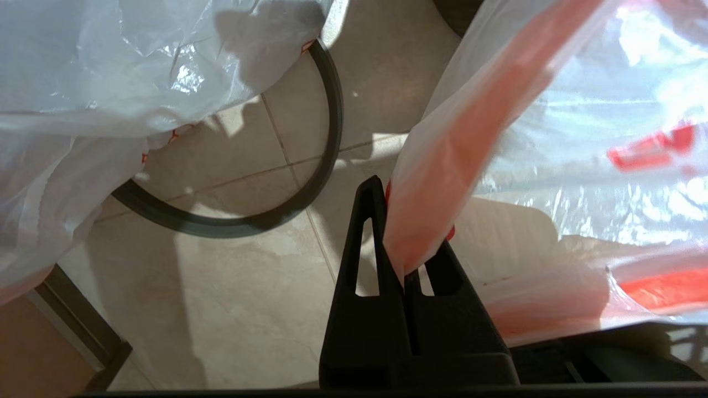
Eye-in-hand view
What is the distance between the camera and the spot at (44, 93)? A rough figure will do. Around 0.24m
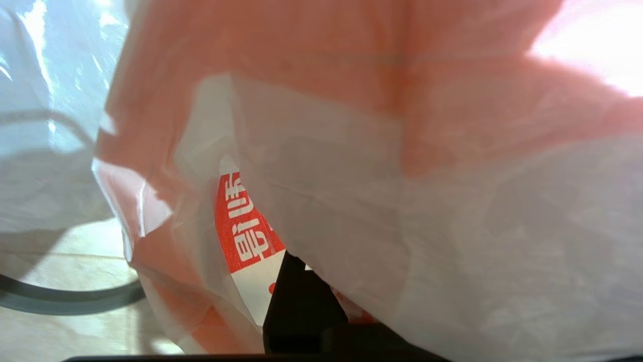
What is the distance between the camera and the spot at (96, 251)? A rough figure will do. Around 0.34m
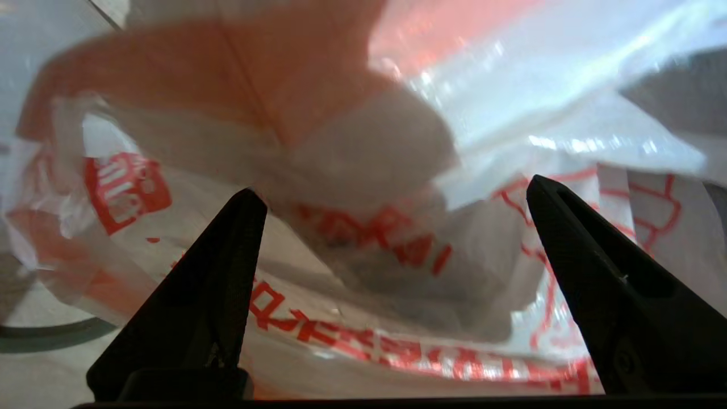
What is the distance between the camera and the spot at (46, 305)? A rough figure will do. Around 0.37m
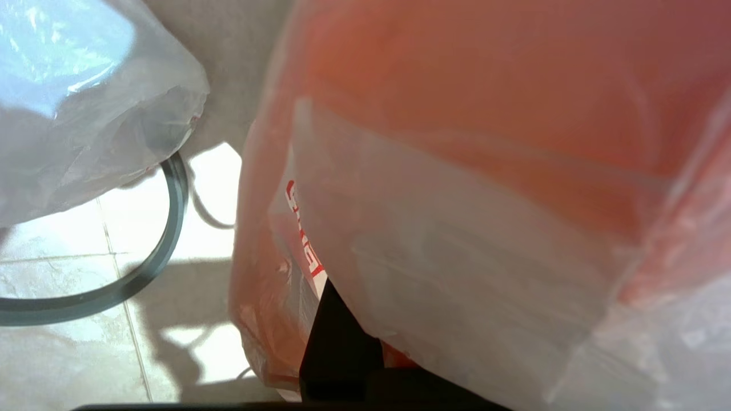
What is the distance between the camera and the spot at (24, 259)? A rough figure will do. Around 0.34m
